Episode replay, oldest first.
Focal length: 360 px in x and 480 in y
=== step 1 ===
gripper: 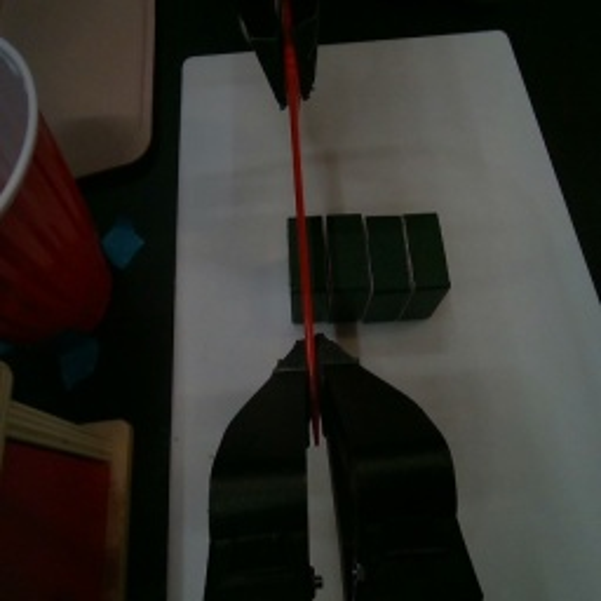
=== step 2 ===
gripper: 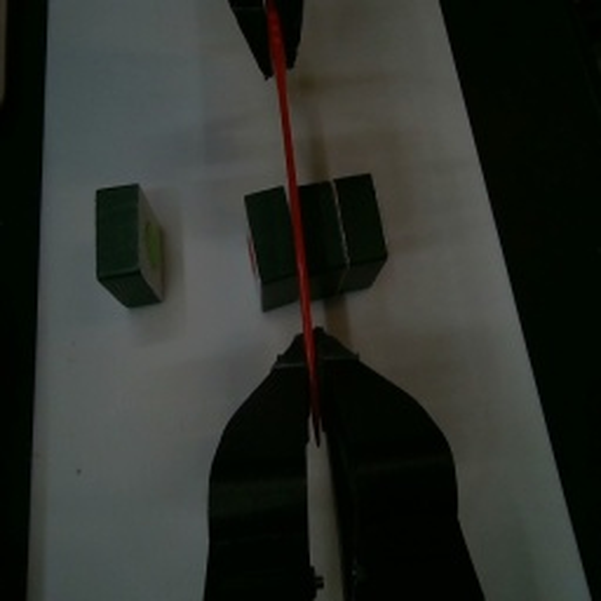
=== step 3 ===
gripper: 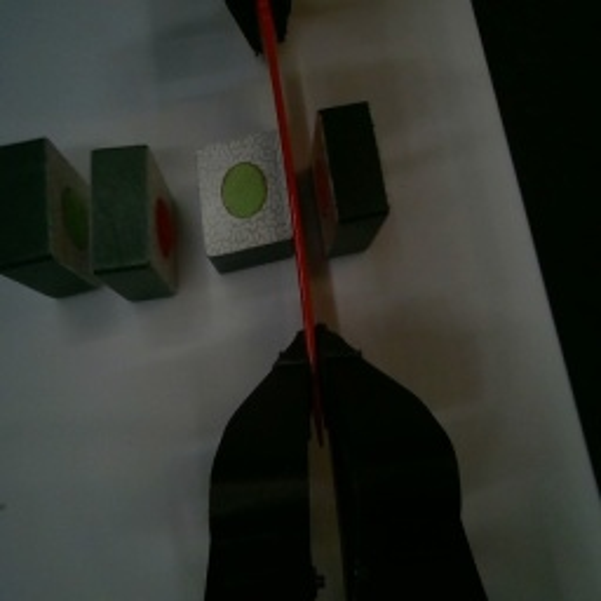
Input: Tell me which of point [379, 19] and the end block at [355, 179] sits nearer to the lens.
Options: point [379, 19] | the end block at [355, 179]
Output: the end block at [355, 179]
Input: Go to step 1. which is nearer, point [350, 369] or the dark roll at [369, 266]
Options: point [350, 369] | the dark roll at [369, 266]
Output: point [350, 369]
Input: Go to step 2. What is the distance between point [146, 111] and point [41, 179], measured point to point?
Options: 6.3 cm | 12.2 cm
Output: 6.3 cm
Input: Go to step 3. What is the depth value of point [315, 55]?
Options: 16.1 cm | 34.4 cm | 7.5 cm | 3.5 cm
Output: 16.1 cm
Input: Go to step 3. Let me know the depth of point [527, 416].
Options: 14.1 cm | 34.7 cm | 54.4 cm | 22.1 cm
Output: 14.1 cm
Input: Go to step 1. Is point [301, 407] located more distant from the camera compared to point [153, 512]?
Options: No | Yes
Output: No
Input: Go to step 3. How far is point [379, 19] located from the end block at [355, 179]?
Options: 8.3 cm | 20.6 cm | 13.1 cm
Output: 8.3 cm
